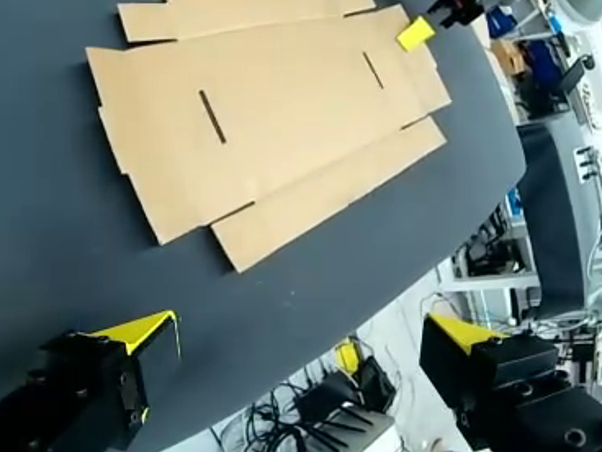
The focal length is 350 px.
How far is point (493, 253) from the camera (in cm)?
170.7
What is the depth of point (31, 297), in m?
0.147
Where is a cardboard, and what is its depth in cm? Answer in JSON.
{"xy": [257, 230], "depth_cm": 24.0}
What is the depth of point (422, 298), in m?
1.509
